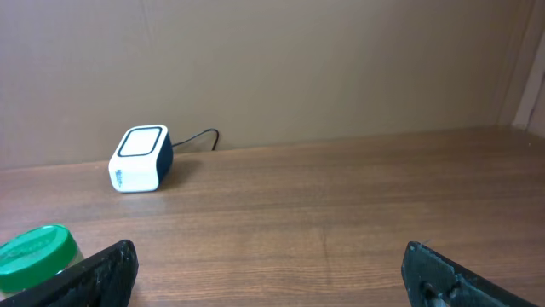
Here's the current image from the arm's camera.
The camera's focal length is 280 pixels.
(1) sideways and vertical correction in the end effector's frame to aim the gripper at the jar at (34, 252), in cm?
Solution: Left 22.0 centimeters and down 12.0 centimeters
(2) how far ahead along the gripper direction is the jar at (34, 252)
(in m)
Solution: Around 0.120 meters
